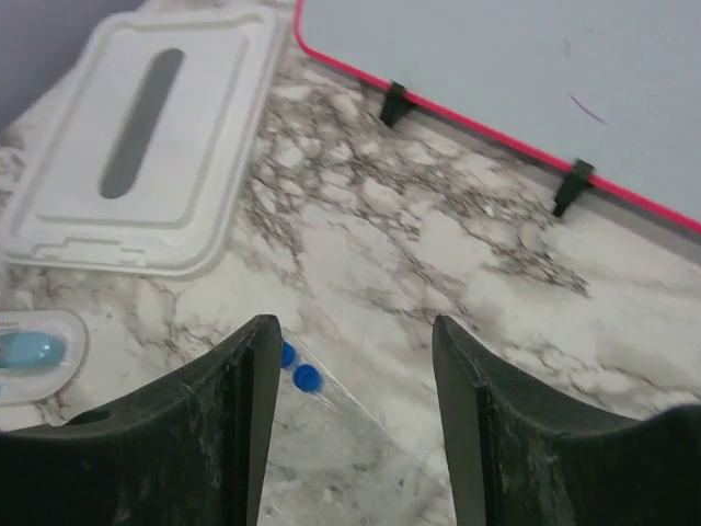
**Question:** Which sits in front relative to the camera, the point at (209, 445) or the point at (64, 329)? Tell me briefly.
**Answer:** The point at (209, 445) is closer.

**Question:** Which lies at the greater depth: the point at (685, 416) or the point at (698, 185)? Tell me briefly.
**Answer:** Farther: the point at (698, 185)

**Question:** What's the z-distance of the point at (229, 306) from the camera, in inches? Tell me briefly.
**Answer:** About 14.1 inches.

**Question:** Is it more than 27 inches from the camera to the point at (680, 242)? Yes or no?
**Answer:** No

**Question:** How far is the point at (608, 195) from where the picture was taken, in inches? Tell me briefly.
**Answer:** 13.0 inches, roughly.

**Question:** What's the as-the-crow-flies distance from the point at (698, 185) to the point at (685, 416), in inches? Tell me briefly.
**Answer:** approx 12.0 inches

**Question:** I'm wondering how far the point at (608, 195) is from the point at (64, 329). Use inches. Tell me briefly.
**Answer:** I get 16.7 inches.

